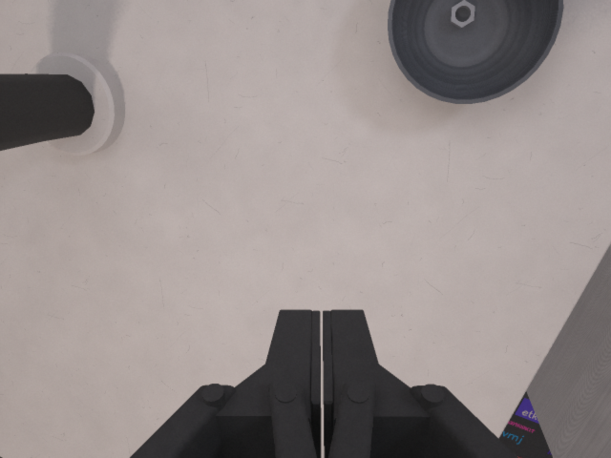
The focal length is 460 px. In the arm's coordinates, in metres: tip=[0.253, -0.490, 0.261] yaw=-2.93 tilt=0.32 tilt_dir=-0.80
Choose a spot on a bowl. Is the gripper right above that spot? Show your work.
Bowl: at (473, 48)
Spot straight below the gripper: (377, 167)
Gap right in the picture ~ 0.069 m
Gap up in the picture ~ 0.093 m
Picture right, in the arm's axes = (cos(yaw), sin(yaw)) = (cos(-2.93), sin(-2.93)) = (-0.978, -0.210)
Picture up, in the arm's axes = (-sin(yaw), cos(yaw)) = (0.210, -0.978)
Move = gap right * picture right + gap up * picture up = 0.069 * (-0.978, -0.210) + 0.093 * (0.210, -0.978) = (-0.048, -0.105) m
Target = tip + move = (0.253, -0.490) + (-0.048, -0.105) = (0.205, -0.595) m
Length of the move = sqrt((-0.048)**2 + (-0.105)**2) = 0.115 m
Lined up (within 0.02 m)? 0.115 >= 0.02, so no
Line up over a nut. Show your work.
Nut: at (466, 6)
Spot straight below the gripper: (377, 167)
Gap right in the picture ~ 0.061 m
Gap up in the picture ~ 0.121 m
Picture right, in the arm's axes = (cos(yaw), sin(yaw)) = (cos(-2.93), sin(-2.93)) = (-0.978, -0.210)
Picture up, in the arm's axes = (-sin(yaw), cos(yaw)) = (0.210, -0.978)
Move = gap right * picture right + gap up * picture up = 0.061 * (-0.978, -0.210) + 0.121 * (0.210, -0.978) = (-0.034, -0.131) m
Target = tip + move = (0.253, -0.490) + (-0.034, -0.131) = (0.219, -0.621) m
Length of the move = sqrt((-0.034)**2 + (-0.131)**2) = 0.135 m
Lined up already (within 0.02 m)? 0.135 >= 0.02, so no
